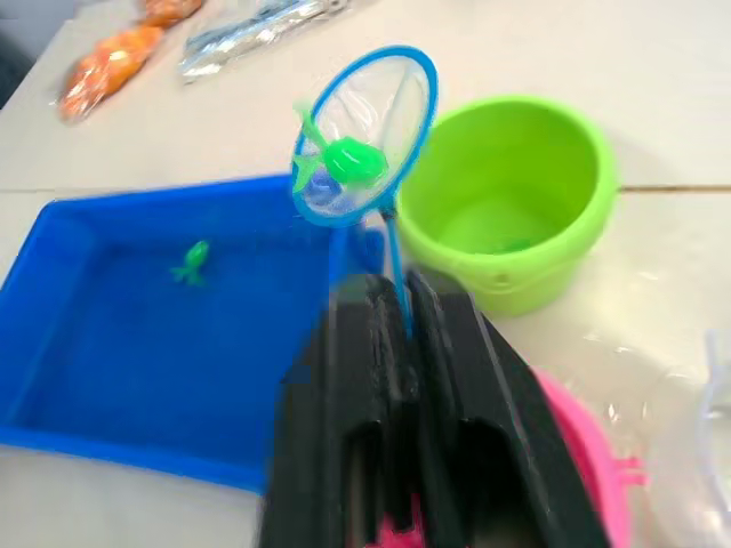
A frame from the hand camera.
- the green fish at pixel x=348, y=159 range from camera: 6.7 inches
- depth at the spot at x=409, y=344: 2.8 inches
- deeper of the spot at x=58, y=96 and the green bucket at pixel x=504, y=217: the spot at x=58, y=96
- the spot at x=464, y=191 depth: 11.5 inches
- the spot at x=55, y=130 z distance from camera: 22.8 inches
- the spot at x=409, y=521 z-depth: 2.5 inches
